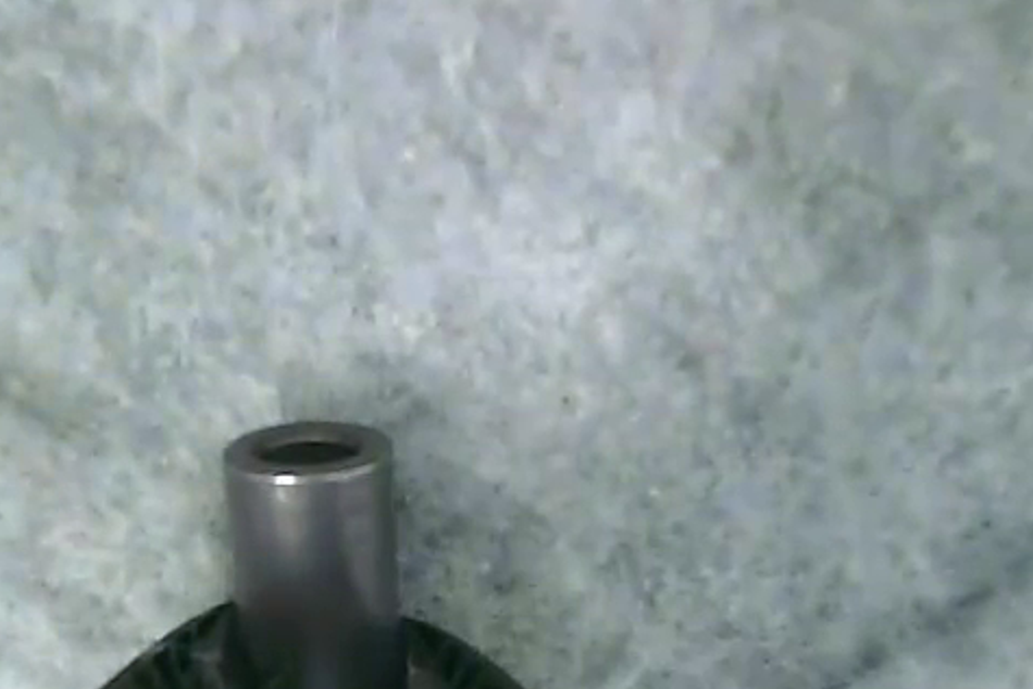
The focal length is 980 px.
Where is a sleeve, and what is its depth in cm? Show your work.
Location: (309, 572)
Endpoints: (231, 596), (396, 585)
Size in the image = √((396 − 231)² + (596 − 585)²) = 165 px
Physical size ≈ 1.8 cm
Depth = focal length × physical size ÷ size in the image = 980 × 1.8 ÷ 165 = 10.7 cm
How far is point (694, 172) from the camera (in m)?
0.11
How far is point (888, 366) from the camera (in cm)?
11.9
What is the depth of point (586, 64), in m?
0.11
